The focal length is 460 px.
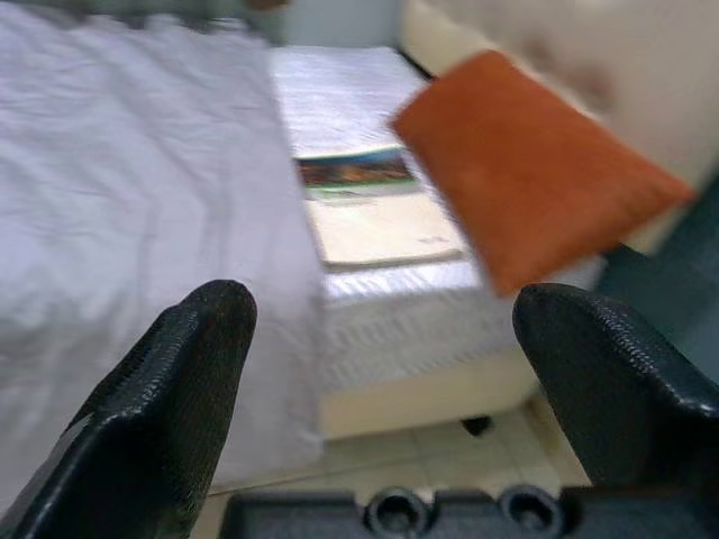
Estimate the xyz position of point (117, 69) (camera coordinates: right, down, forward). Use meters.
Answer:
(-0.470, -0.383, 0.875)

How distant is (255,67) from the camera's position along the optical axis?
991 millimetres

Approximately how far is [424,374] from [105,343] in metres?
0.437

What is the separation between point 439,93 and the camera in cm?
80.3

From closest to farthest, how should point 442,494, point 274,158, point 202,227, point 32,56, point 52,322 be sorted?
point 442,494 → point 52,322 → point 202,227 → point 274,158 → point 32,56

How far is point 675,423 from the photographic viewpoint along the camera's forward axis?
59 mm

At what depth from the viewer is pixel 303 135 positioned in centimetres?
82.3

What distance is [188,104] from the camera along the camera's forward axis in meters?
0.815

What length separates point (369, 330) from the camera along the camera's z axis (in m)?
0.596

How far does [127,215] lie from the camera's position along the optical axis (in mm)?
547

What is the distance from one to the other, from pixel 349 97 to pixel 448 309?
0.578 metres

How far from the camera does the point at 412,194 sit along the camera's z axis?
2.337 feet

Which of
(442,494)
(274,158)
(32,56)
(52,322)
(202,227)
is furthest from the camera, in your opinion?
(32,56)

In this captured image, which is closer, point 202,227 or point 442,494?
point 442,494

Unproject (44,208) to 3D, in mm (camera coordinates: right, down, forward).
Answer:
(-374, -70, 537)

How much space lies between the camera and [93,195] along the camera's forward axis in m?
0.567

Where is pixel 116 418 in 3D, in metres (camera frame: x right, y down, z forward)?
(-0.031, 0.019, 0.057)

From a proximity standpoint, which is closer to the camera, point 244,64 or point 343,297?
point 343,297

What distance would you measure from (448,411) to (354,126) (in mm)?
558

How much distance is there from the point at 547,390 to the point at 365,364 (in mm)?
554

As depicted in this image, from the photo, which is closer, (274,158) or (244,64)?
(274,158)

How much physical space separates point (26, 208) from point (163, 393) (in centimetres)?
60.2

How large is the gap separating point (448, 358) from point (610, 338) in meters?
0.643
